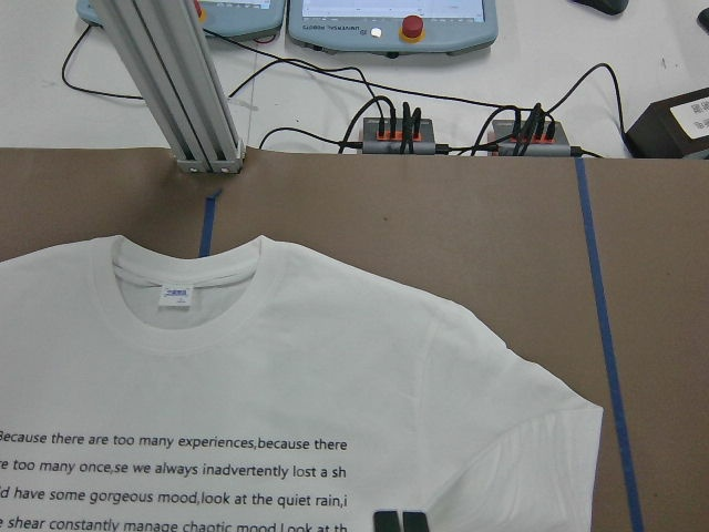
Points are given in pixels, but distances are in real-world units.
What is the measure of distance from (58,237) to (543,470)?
52.1 cm

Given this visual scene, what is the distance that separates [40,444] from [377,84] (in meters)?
0.58

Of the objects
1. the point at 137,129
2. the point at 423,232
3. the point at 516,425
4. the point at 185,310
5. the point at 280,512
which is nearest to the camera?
the point at 280,512

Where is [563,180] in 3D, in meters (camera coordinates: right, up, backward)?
(0.227, 0.092, -0.560)

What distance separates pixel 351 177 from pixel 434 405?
0.25 meters

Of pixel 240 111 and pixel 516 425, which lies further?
pixel 240 111

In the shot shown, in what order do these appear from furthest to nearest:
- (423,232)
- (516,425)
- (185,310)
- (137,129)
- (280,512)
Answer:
1. (137,129)
2. (423,232)
3. (185,310)
4. (516,425)
5. (280,512)

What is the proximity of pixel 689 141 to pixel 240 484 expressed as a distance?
63.3 cm

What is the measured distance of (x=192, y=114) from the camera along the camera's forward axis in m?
0.46

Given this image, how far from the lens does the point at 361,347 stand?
0.49 m

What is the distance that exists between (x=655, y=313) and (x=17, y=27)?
3.045 ft

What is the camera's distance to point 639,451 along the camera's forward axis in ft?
1.51

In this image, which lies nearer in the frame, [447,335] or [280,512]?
[280,512]

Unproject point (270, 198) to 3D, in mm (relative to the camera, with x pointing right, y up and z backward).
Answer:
(-90, 70, -545)

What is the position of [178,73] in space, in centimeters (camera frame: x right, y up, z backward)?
(-14.5, 15.7, -42.0)

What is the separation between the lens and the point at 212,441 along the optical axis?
45.7 cm

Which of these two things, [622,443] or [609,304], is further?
[609,304]

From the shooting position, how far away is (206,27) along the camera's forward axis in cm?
72.1

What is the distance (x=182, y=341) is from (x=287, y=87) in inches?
16.01

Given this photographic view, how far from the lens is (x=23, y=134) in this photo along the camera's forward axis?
2.266 ft

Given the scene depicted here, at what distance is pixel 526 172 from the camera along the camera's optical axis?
563 millimetres

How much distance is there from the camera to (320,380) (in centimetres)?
47.9

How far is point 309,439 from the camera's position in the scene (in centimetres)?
46.0
